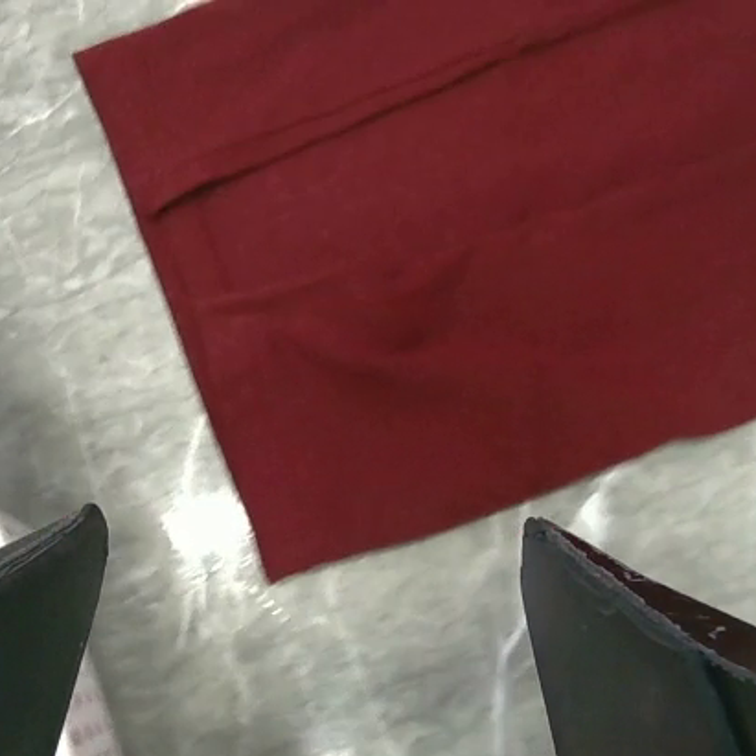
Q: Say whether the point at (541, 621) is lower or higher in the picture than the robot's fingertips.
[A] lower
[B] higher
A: A
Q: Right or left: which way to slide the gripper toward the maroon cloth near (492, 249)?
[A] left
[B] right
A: B
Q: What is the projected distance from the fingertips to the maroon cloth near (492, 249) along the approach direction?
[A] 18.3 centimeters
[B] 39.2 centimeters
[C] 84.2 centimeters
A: A
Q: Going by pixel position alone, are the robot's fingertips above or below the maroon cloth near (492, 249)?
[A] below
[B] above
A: A
